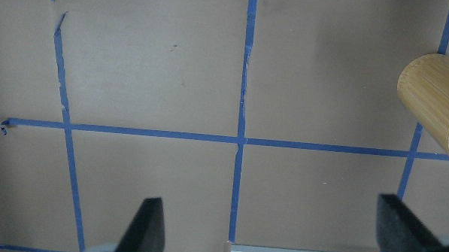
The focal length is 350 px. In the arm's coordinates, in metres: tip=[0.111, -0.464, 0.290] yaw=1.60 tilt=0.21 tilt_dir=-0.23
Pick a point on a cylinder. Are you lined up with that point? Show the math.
Cylinder: pixel (443, 108)
Spot straight below the gripper: (264, 54)
Offset right in the image ≈ 0.179 m
Offset up in the image ≈ -0.033 m
Image right, in the arm's axes = (cos(yaw), sin(yaw)) = (cos(1.60), sin(1.60)) = (-0.029, 1.000)
Image up, in the arm's axes = (-sin(yaw), cos(yaw)) = (-1.000, -0.029)
Move = offset right * image right + offset up * image up = 0.179 * (-0.029, 1.000) + (-0.033) * (-1.000, -0.029) = (0.028, 0.180) m
Goal = tip + move = (0.111, -0.464) + (0.028, 0.180) = (0.139, -0.284) m
Length of the move = sqrt(0.028^2 + 0.180^2) = 0.182 m
Lined up (within 0.02 m)? 0.182 >= 0.02, so no
